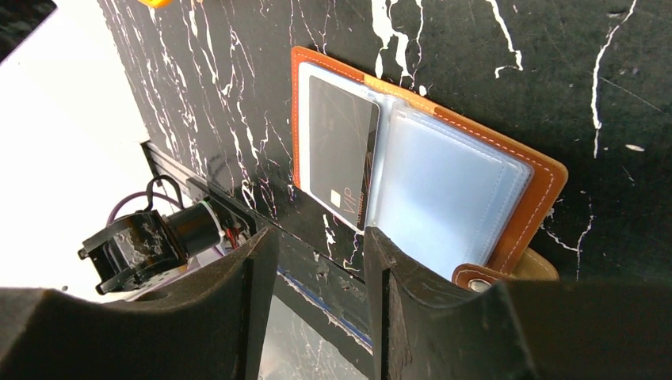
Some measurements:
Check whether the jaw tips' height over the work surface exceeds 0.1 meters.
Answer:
No
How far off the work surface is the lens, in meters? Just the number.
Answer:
0.132
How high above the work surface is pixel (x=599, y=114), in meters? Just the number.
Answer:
0.000
